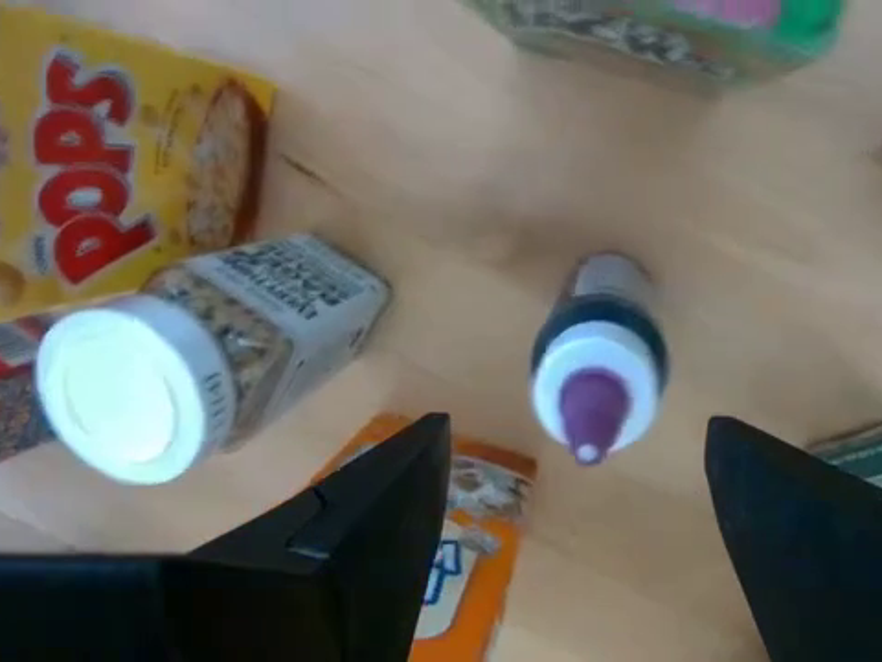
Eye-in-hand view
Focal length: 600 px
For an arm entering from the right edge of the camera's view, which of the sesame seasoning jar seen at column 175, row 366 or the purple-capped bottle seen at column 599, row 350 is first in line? The purple-capped bottle.
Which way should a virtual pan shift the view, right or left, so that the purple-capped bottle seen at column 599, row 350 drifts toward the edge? Left.
